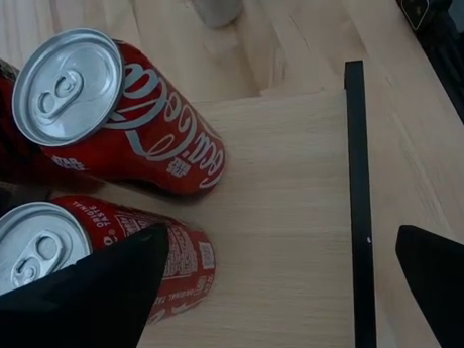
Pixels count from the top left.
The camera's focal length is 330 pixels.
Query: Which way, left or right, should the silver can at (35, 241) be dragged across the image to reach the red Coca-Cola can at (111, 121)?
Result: right
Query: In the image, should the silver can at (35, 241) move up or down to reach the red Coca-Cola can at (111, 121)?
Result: up
